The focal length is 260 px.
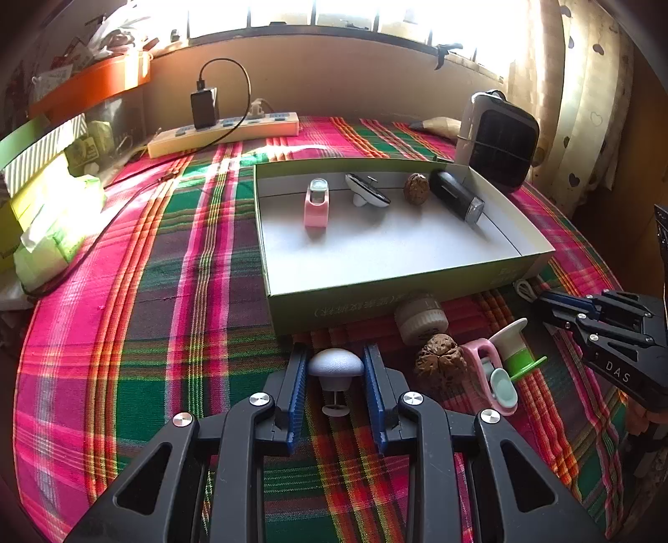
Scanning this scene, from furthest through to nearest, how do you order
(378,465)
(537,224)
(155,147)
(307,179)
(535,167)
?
(535,167) > (155,147) > (537,224) > (307,179) > (378,465)

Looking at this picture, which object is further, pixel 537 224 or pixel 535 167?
pixel 535 167

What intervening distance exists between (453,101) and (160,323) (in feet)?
2.40

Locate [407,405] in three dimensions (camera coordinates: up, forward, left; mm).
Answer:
(-39, 74, -24)

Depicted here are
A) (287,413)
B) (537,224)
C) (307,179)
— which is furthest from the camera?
(537,224)

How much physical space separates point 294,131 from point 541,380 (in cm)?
42.2

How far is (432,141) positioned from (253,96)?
0.39 metres

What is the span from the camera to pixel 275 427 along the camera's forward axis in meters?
0.07

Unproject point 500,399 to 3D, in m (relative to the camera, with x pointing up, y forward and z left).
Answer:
(-0.056, 0.098, -0.082)

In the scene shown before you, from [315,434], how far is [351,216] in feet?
0.54

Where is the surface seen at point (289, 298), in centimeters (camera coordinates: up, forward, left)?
(-0.6, 11.2, 2.0)

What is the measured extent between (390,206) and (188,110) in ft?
1.68

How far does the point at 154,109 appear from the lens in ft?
1.19

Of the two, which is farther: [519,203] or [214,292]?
[519,203]

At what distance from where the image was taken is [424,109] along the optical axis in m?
0.50

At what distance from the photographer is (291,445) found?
0.214 feet

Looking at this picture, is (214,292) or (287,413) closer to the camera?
(287,413)

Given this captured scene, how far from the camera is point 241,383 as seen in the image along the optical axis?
11.7cm

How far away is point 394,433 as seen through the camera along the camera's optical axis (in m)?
0.07

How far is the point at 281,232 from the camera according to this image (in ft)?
0.62

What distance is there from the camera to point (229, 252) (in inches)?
6.87

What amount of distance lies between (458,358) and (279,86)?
1.916ft

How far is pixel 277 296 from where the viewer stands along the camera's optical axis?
0.356ft
